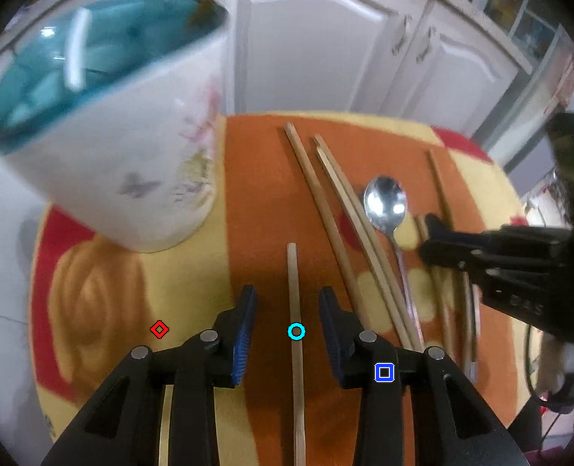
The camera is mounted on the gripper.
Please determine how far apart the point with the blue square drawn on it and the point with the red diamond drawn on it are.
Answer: 0.122 m.
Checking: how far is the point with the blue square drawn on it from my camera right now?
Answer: 0.059 m.
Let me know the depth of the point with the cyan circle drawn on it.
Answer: 0.125 m.
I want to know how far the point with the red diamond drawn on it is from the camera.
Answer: 0.116 m.
